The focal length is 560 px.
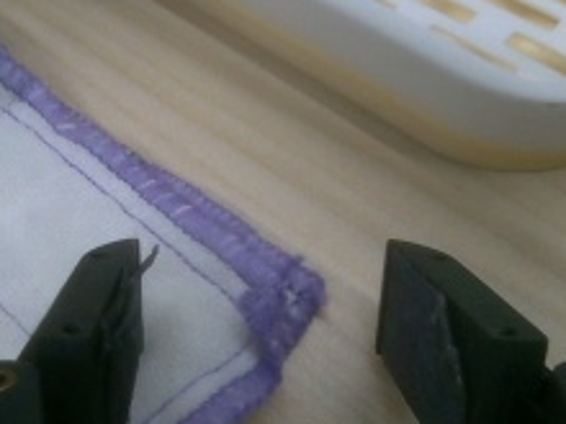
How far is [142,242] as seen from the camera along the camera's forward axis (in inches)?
4.49

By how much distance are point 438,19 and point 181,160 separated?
0.226ft

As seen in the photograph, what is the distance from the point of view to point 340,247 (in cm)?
12.7

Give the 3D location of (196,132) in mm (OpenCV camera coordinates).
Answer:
(-22, -20, 141)

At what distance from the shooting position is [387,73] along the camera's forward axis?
5.07 inches

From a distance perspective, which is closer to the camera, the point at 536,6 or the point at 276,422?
the point at 276,422

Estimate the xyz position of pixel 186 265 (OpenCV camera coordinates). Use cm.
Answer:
(-2.1, 1.2, 11.8)

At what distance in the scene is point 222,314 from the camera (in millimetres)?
116

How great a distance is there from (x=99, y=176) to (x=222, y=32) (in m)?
0.054

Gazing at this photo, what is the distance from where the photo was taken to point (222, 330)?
11.5cm

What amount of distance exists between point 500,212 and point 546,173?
1.5cm

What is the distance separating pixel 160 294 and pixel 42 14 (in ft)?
0.344

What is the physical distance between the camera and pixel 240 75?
148mm

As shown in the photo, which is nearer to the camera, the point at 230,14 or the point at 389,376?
the point at 389,376

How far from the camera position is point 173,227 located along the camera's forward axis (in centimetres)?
12.6

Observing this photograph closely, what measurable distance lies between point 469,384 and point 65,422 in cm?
5.2

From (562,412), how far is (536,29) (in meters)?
0.099

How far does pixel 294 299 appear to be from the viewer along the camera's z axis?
4.68 inches

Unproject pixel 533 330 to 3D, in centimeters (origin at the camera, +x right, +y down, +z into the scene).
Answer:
(3.1, 1.5, 7.3)

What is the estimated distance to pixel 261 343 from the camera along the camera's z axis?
0.374ft
